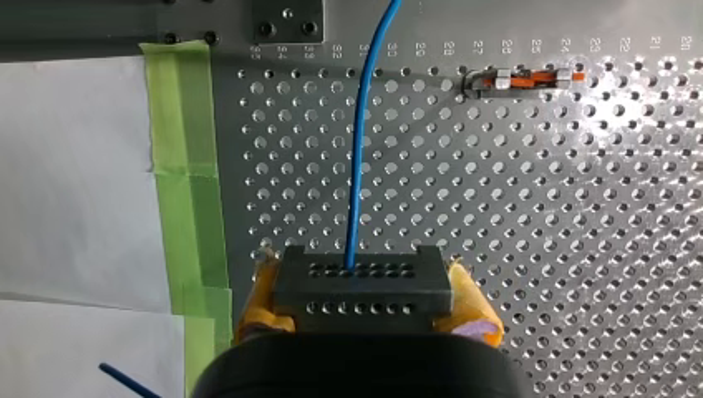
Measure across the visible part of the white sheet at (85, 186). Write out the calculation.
Real span ≈ 19.9 cm
Endpoints: (85, 60), (85, 302)
Apparent span = 302 - 60 = 242 px
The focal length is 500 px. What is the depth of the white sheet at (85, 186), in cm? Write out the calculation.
Depth = focal length · real span / apparent span = 500 · 19.9 / 242 = 41.1 cm
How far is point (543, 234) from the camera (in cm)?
38.0
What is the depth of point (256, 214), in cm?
39.5
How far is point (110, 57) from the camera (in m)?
0.377
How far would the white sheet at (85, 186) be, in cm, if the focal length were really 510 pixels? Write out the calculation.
Depth = focal length · real span / apparent span = 510 · 19.9 / 242 = 41.9 cm
